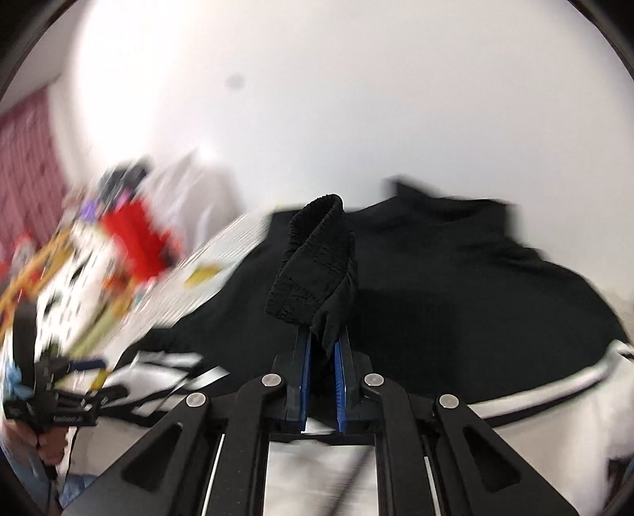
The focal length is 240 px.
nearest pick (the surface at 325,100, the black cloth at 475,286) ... black cloth at 475,286
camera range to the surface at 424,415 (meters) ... 0.063
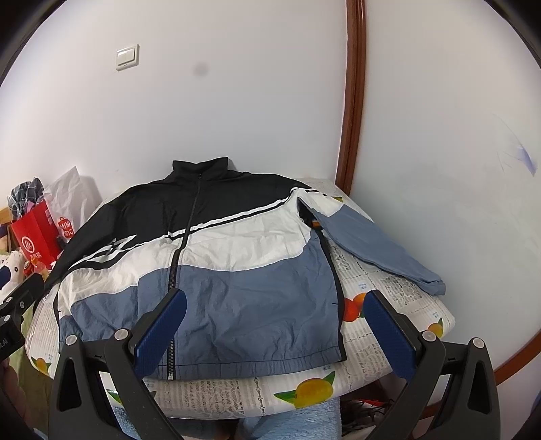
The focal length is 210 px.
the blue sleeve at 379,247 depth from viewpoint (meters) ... 0.435
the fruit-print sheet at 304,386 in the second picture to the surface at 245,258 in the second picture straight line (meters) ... 0.247
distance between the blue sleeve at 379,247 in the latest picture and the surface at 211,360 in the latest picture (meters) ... 0.405
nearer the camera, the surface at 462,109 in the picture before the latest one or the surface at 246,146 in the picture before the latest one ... surface at 462,109 in the picture before the latest one
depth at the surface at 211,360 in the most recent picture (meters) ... 0.218
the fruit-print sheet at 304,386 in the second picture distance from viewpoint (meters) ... 0.204
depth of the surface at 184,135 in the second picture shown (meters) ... 0.621
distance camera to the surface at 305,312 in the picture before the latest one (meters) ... 0.111
